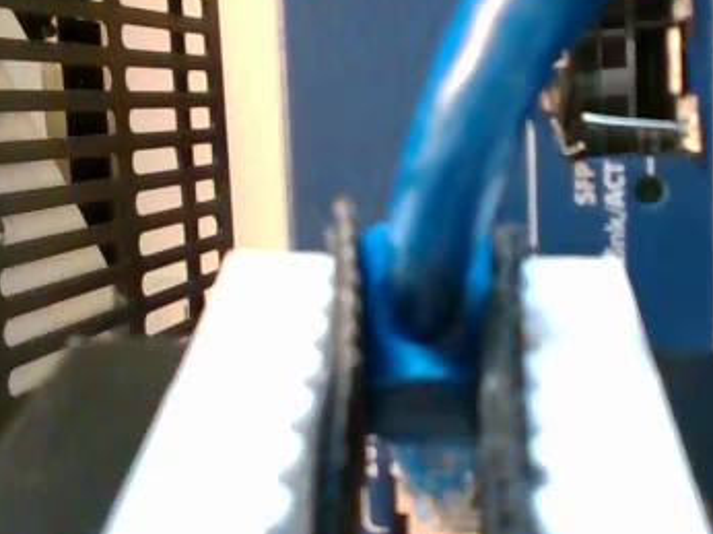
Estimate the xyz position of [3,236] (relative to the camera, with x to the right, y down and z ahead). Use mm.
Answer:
(-100, -9, 369)

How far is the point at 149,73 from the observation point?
19.18 inches

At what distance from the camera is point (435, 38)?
109mm

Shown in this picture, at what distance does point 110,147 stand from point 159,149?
5.1 centimetres

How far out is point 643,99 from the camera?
10.5cm

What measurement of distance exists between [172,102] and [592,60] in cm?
40.5

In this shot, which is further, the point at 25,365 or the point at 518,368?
the point at 25,365

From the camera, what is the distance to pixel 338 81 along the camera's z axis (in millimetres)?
112

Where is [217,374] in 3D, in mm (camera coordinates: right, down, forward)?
(-10, 8, 89)

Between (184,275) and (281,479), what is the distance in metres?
0.432

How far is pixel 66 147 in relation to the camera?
405mm

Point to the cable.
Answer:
(497, 77)

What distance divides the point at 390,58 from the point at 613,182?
0.87 inches

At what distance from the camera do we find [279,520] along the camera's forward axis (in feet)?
0.240

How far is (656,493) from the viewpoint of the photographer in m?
0.074

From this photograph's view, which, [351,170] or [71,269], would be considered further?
[71,269]

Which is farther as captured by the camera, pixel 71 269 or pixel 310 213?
pixel 71 269

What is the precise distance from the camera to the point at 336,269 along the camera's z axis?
10.3 centimetres
